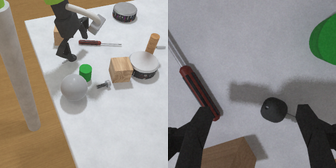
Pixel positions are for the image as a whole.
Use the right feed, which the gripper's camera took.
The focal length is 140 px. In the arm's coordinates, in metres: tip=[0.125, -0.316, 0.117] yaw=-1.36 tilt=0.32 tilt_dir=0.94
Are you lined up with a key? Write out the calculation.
Key: at (276, 110)
Spot straight below the gripper: (260, 98)
Offset right in the picture ~ 0.018 m
Offset up in the picture ~ -0.012 m
Picture right, in the arm's axes = (cos(yaw), sin(yaw)) = (cos(-1.36), sin(-1.36)) = (0.209, -0.978)
Picture up, in the arm's axes = (-sin(yaw), cos(yaw)) = (0.978, 0.209)
Move = offset right * picture right + offset up * picture up = 0.018 * (0.209, -0.978) + (-0.012) * (0.978, 0.209) = (-0.008, -0.020) m
Target = tip + move = (0.125, -0.316) + (-0.008, -0.020) = (0.117, -0.336) m
Length of the move = sqrt((-0.008)**2 + (-0.020)**2) = 0.022 m
Lined up (within 0.02 m)? 0.022 >= 0.02, so no
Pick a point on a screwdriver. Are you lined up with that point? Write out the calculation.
Screwdriver: at (186, 72)
Spot straight below the gripper: (260, 98)
Offset right in the picture ~ -0.076 m
Offset up in the picture ~ 0.031 m
Picture right, in the arm's axes = (cos(yaw), sin(yaw)) = (cos(-1.36), sin(-1.36)) = (0.209, -0.978)
Picture up, in the arm's axes = (-sin(yaw), cos(yaw)) = (0.978, 0.209)
Move = offset right * picture right + offset up * picture up = -0.076 * (0.209, -0.978) + 0.031 * (0.978, 0.209) = (0.014, 0.081) m
Target = tip + move = (0.125, -0.316) + (0.014, 0.081) = (0.139, -0.235) m
Length of the move = sqrt(0.014**2 + 0.081**2) = 0.082 m
Lined up (within 0.02 m)? 0.082 >= 0.02, so no
